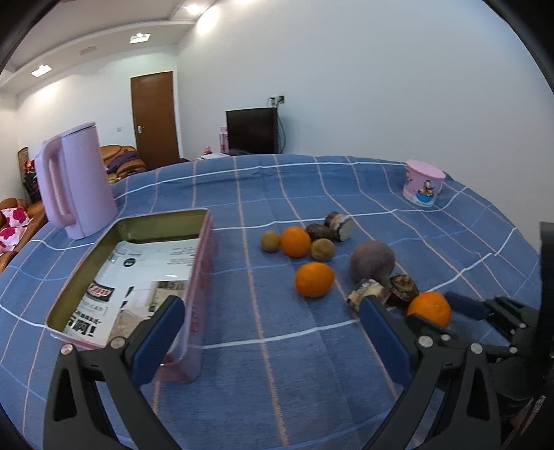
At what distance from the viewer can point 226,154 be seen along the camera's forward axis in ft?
7.055

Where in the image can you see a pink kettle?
[74,179]

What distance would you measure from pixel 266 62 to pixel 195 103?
6.033 ft

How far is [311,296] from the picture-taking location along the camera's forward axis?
7.44 inches

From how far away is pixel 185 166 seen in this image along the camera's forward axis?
16.70 inches

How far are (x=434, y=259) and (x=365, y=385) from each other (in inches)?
8.24

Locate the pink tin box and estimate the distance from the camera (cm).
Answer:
(199,276), 17.8 cm

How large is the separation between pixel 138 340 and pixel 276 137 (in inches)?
67.01

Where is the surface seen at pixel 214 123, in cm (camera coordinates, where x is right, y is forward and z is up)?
(-75.4, 248.0, 151.6)

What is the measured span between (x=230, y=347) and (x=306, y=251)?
13.9cm

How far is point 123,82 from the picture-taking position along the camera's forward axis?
7.825ft

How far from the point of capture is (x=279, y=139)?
165.9 centimetres

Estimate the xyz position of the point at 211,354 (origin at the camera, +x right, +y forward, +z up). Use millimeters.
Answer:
(-48, 147, -95)

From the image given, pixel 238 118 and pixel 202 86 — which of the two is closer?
pixel 238 118

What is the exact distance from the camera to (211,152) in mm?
2258

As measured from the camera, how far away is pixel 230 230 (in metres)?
0.304

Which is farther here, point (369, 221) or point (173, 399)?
point (369, 221)

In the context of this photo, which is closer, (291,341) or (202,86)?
(291,341)

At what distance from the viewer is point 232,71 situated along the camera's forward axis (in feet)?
5.864
